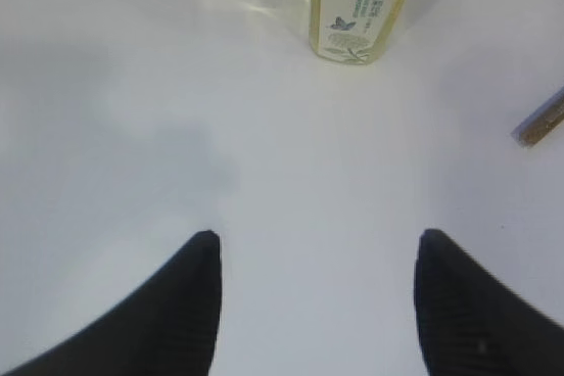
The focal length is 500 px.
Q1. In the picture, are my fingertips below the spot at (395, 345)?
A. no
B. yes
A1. A

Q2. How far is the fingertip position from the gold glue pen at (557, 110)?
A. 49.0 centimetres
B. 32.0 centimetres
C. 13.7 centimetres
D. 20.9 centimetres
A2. B

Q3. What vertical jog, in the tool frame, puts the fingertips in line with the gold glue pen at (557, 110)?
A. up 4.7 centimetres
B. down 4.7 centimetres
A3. B

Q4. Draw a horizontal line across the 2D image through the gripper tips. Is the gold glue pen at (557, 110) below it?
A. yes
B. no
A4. B

